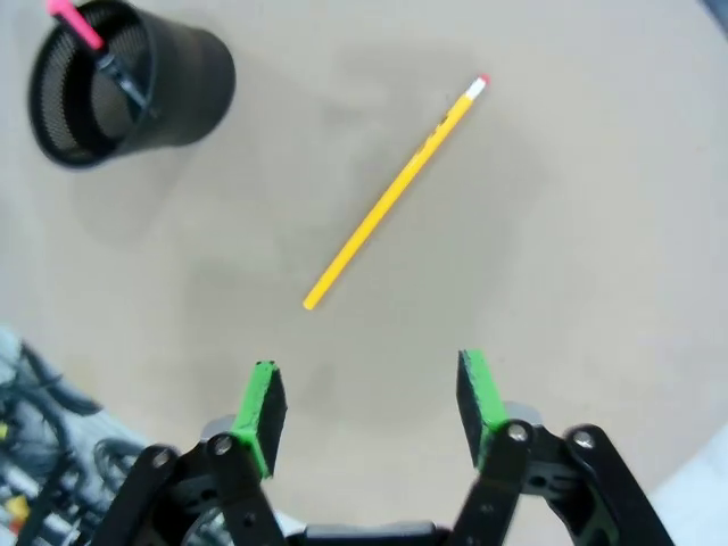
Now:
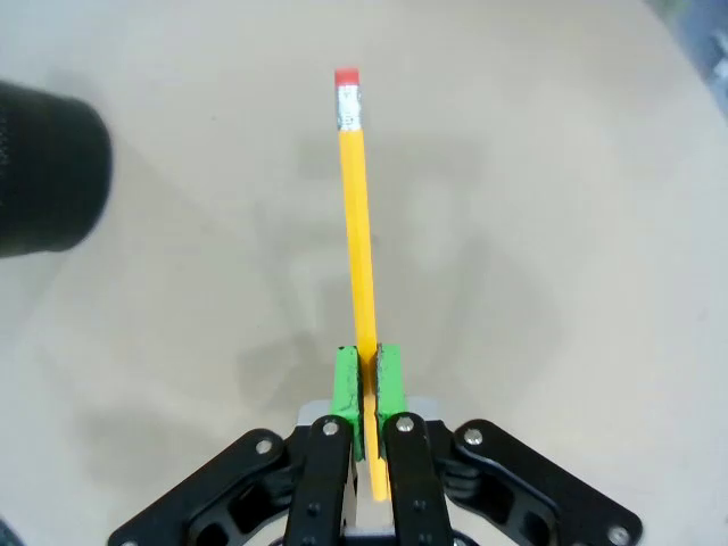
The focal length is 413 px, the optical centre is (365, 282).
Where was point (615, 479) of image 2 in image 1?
[652, 283]
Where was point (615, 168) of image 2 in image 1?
[614, 33]
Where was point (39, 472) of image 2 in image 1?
[172, 352]
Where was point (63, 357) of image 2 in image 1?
[198, 234]
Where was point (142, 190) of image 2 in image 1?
[259, 84]
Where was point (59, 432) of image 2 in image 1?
[195, 304]
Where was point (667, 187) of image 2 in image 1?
[657, 45]
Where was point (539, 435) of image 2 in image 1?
[585, 238]
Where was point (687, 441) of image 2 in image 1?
[708, 256]
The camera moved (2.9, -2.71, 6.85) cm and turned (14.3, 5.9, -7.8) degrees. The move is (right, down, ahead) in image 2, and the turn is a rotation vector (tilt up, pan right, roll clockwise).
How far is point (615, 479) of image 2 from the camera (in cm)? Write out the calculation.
Match in image 1: (652, 283)
Lens distortion: too large to triangulate
Depth ≈ 20.1 cm
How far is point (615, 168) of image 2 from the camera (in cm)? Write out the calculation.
Match in image 1: (614, 33)
Lens distortion: too large to triangulate
Depth ≈ 17.1 cm
